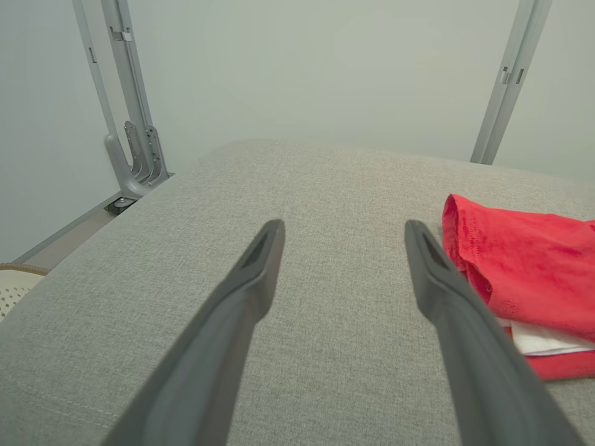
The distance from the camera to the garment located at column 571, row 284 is 21.6 centimetres.
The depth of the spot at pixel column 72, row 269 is 31.2 centimetres.
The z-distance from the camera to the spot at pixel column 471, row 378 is 5.7 centimetres.
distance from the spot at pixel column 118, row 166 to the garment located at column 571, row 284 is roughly 104.6 centimetres
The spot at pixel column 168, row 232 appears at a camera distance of 34.2 centimetres.
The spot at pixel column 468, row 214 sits 27.5 centimetres from the camera.
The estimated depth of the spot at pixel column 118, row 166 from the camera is 92.7 centimetres.
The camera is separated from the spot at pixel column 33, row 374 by 23.6 centimetres.
